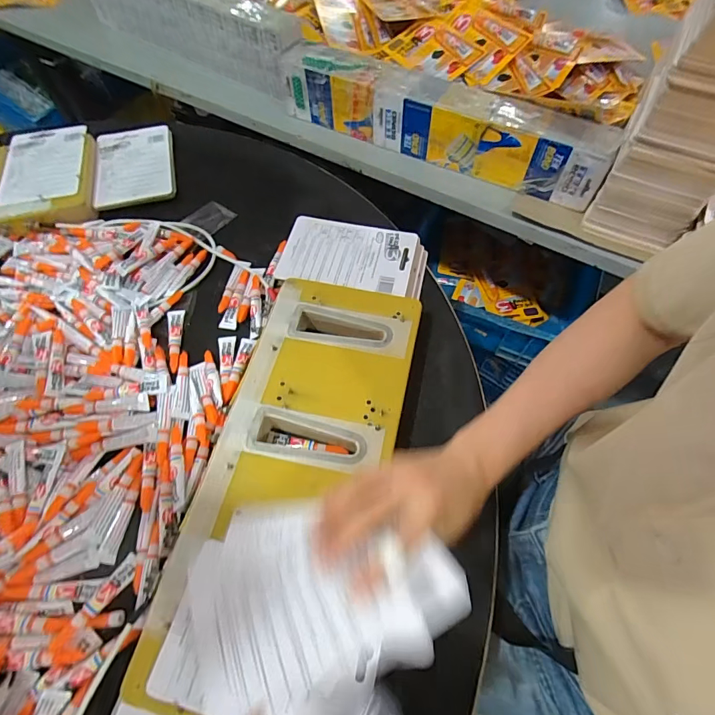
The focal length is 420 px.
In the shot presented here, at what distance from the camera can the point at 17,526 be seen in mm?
396

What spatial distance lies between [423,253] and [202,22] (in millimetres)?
619

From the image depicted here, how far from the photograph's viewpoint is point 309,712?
23.1 cm

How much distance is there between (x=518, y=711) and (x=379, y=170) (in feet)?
2.256

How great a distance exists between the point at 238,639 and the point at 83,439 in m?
0.279

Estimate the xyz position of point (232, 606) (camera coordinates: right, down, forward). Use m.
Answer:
(-0.084, 0.166, 0.279)

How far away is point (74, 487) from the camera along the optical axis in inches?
16.21

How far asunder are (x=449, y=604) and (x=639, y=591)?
4.16 inches

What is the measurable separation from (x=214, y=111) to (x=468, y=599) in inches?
34.28

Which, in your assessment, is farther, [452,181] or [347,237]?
[452,181]

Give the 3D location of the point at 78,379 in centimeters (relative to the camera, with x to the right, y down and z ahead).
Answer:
(-31.5, 2.5, 47.3)

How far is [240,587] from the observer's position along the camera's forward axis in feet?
0.943

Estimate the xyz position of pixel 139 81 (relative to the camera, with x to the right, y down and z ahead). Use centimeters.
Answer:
(-44.1, -55.7, 84.7)

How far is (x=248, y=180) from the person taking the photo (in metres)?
0.648

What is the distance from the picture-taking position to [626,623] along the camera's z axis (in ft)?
0.713

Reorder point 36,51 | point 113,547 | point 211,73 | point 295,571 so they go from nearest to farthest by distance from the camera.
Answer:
point 295,571 → point 113,547 → point 211,73 → point 36,51

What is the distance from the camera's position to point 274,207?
634mm

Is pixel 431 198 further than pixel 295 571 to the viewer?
Yes

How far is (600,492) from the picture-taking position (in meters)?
0.261

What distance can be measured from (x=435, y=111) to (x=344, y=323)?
0.337 metres

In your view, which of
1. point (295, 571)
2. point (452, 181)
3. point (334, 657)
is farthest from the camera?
point (452, 181)

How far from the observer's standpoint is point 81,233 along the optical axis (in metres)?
0.586

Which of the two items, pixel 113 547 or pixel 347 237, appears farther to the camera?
pixel 347 237
